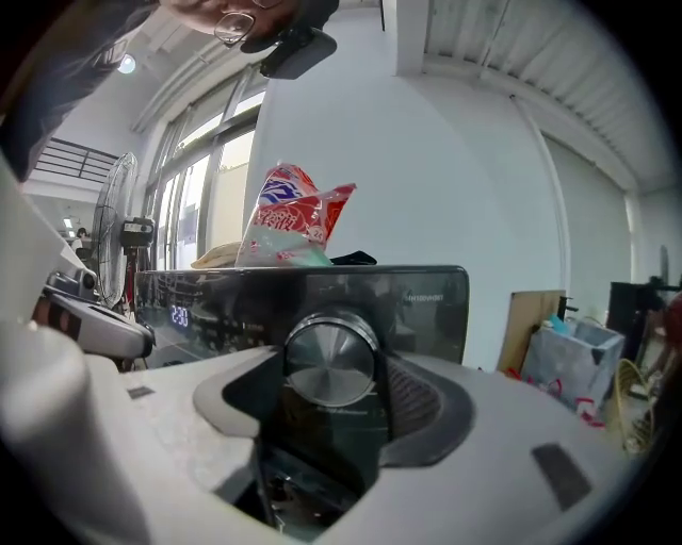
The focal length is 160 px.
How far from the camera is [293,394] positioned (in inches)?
3.81

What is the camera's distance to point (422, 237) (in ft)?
2.583

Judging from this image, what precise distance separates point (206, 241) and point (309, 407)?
206.4 cm

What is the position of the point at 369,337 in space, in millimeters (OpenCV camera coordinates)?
(20, 38, 86)

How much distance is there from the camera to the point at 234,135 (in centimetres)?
140.9

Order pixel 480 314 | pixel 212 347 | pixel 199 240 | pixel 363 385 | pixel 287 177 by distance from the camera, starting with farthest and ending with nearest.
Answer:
pixel 199 240 > pixel 480 314 > pixel 287 177 > pixel 212 347 > pixel 363 385

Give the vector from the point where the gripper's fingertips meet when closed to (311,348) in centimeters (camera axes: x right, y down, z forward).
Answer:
(-0.6, -0.8, -1.9)

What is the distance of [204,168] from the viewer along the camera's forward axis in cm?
152.4

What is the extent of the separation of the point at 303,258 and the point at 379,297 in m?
0.142

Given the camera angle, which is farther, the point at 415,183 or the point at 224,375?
the point at 415,183

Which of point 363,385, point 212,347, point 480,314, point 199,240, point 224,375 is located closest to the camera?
point 224,375

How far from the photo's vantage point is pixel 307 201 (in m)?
0.225

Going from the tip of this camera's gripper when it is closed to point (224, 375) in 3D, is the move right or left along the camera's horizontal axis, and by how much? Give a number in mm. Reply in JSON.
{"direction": "left", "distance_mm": 37}

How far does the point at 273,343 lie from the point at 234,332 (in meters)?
0.035

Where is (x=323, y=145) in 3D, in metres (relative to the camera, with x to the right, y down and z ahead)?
(-0.072, -0.819, 0.880)

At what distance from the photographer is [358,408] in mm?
89

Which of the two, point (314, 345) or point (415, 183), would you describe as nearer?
point (314, 345)

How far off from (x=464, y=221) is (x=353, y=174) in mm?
690

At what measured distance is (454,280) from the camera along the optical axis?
0.096m

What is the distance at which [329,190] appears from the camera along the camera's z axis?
0.246 meters

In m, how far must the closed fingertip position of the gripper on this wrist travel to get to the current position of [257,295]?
0.061

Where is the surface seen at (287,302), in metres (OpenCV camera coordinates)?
(-0.032, 0.022, 0.106)

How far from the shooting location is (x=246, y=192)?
1001mm

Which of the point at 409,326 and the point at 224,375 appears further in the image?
the point at 409,326

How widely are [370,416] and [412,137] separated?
4.055 feet

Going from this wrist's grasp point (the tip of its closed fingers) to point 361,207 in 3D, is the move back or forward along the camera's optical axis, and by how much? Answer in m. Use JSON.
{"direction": "forward", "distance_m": 0.744}

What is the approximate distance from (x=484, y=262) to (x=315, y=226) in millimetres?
997
